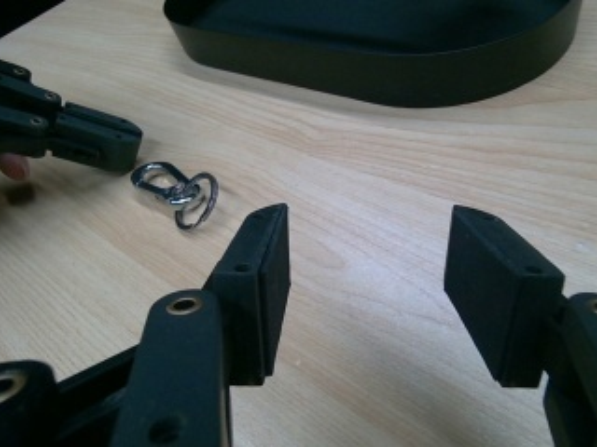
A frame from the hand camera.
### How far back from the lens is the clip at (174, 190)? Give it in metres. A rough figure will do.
0.22m

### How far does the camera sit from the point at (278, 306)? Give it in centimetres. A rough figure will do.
9cm

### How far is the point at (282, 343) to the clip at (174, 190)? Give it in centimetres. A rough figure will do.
11cm

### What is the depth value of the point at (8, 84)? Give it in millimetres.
222mm

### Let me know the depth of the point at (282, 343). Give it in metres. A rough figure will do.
0.15m

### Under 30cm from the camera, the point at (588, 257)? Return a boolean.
true

